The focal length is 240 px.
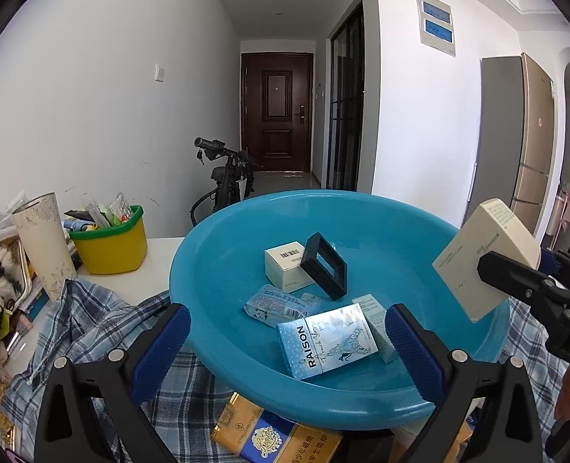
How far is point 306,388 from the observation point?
0.324ft

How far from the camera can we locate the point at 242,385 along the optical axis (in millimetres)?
101

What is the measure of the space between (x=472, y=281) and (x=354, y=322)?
123mm

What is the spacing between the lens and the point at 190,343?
0.406 ft

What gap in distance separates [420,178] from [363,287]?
57.80 inches

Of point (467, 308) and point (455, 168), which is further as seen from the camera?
point (455, 168)

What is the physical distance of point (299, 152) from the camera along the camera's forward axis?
3888 millimetres

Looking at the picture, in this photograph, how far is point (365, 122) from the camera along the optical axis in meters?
1.47

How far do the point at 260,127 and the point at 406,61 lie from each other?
2.94 metres

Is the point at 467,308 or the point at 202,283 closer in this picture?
the point at 467,308

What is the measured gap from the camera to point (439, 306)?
0.777 ft

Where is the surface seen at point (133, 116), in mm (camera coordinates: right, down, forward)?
(-659, -503, 780)

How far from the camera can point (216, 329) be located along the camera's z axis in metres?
0.13

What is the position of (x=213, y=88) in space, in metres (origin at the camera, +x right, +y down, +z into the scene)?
(-0.699, -1.397, 1.923)

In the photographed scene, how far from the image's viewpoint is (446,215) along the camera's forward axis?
154.5 cm

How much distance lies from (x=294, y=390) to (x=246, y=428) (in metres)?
0.07

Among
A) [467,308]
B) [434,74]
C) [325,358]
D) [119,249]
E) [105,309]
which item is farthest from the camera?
[434,74]

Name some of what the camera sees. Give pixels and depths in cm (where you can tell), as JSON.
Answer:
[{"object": "gold-and-blue cigarette carton", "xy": [273, 442]}, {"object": "blue packet", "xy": [277, 304], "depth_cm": 24.8}, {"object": "yellow-and-green tub", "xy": [108, 242], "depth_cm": 29.2}, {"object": "small cream box", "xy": [287, 264], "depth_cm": 28.6}, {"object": "pale teal box", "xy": [379, 323], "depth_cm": 21.3}, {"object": "big blue basin", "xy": [220, 254], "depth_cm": 26.0}]
